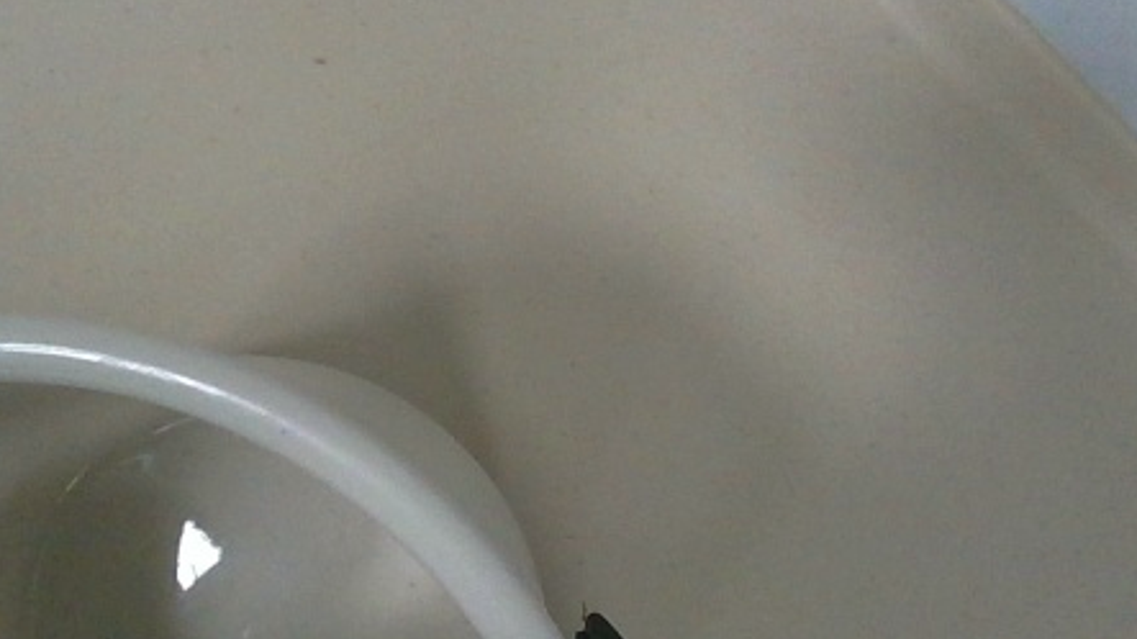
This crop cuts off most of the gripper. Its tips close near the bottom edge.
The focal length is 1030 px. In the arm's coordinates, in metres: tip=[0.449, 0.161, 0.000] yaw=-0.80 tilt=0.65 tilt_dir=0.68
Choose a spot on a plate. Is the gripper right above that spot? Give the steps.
Plate: pixel (681, 242)
Going straight down, the gripper lands at: (441, 592)
Error right in the picture ≈ 0.039 m
Error up in the picture ≈ 0.061 m
Picture right, in the arm's axes = (cos(yaw), sin(yaw)) = (cos(-0.80), sin(-0.80)) = (0.697, -0.717)
Picture up, in the arm's axes = (-sin(yaw), cos(yaw)) = (0.717, 0.697)
Move = error right × picture right + error up × picture up = 0.039 × (0.697, -0.717) + 0.061 × (0.717, 0.697) = (0.071, 0.015) m
New position = tip + move = (0.449, 0.161) + (0.071, 0.015) = (0.520, 0.176) m
Distance to move = √(0.071² + 0.015²) = 0.073 m
Lined up (within 0.02 m)? 0.073 ≥ 0.02, so no
